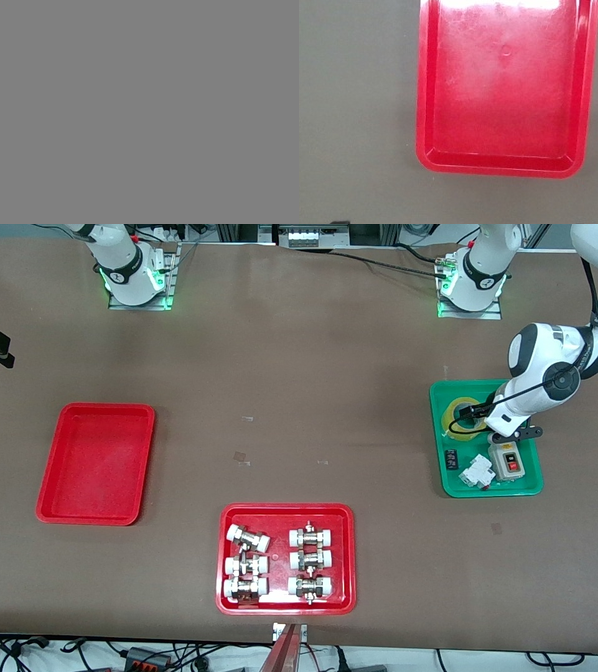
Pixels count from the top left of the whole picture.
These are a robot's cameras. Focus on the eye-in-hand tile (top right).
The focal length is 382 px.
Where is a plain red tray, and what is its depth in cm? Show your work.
Pixel: (507, 65)
Endpoints: (418, 60), (593, 72)
Apparent size = sqrt((593 - 418)^2 + (72 - 60)^2) = 175 px
Physical size: about 26.3 cm
Depth = focal length * physical size / apparent size = 382 * 26.3 / 175 = 57.4 cm
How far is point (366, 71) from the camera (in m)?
0.609
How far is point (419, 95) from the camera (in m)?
0.586
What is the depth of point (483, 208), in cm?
64.3
